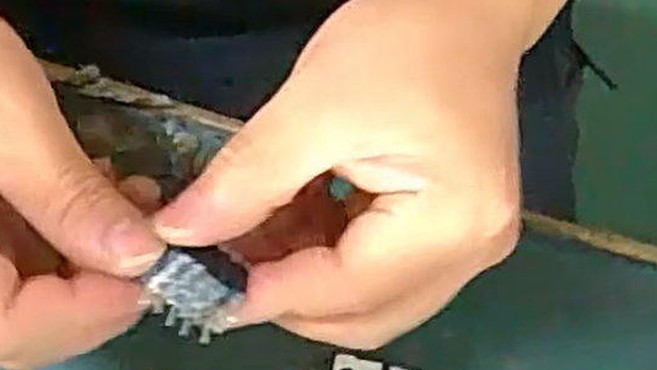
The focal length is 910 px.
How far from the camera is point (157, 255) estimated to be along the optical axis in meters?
0.254

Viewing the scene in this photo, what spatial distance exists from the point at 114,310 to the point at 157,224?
0.026 m

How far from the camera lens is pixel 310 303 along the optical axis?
256 mm

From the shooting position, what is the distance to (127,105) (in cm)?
35.2

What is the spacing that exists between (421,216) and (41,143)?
10.4cm

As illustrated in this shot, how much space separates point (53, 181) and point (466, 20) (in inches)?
4.98

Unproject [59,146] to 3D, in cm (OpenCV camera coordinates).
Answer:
(-7.3, -1.0, 25.5)

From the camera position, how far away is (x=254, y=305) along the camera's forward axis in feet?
0.843

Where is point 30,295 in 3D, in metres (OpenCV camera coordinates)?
(-0.078, 0.029, 0.245)

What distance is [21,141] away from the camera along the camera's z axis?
0.250 meters

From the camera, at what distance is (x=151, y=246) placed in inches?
9.98

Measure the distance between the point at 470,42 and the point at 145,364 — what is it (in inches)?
6.29

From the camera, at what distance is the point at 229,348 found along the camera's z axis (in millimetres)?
321

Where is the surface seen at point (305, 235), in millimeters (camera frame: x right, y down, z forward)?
(-7, 15, 277)

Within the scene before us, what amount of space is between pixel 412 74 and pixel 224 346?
0.124 meters

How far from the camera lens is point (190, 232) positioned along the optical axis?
249 mm

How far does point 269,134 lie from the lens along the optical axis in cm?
25.6
